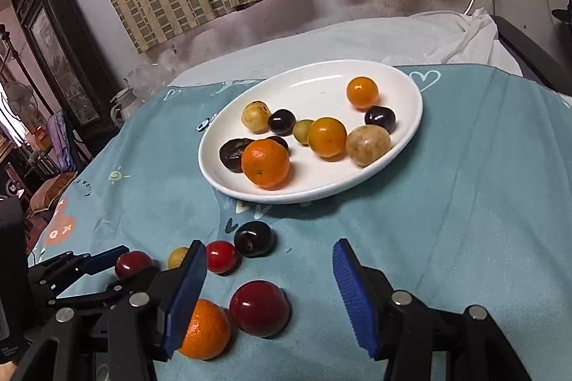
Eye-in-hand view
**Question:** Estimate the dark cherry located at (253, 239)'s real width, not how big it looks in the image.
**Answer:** About 3 centimeters.

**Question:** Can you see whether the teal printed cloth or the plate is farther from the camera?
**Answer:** The plate.

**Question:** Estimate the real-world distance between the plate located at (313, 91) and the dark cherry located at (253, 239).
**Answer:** About 24 centimeters.

